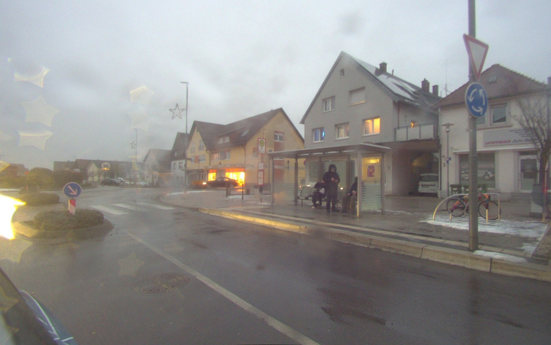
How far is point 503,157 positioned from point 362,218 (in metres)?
14.3

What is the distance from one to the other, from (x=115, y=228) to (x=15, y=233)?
2494 millimetres

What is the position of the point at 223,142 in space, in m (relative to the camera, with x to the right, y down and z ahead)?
(-7.96, -4.62, 47.57)

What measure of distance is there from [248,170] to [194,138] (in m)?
20.1

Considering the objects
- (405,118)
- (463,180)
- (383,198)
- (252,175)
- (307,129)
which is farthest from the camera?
(252,175)

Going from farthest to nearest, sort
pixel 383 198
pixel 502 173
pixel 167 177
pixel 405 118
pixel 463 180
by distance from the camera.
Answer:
1. pixel 167 177
2. pixel 405 118
3. pixel 463 180
4. pixel 502 173
5. pixel 383 198

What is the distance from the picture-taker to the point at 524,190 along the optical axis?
16851 mm

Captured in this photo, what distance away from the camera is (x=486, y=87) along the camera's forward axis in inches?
195

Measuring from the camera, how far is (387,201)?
32.9 ft

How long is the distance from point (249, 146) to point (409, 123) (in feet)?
75.3

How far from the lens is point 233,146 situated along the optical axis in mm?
42810

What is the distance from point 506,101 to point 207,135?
44.9 metres

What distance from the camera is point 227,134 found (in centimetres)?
4612

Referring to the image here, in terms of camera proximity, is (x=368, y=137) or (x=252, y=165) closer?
(x=368, y=137)

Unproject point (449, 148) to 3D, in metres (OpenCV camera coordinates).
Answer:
(12.26, -1.51, 19.65)

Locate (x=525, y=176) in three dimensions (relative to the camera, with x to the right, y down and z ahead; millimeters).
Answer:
(15000, 309, 16923)

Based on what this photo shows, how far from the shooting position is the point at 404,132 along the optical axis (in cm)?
2164

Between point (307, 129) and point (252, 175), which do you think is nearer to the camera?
point (307, 129)

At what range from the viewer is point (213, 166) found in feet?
162

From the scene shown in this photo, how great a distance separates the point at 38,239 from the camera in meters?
6.96

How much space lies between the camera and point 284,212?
10613 mm

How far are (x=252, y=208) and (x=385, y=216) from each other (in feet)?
17.2

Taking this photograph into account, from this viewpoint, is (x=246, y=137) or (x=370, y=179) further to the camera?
(x=246, y=137)
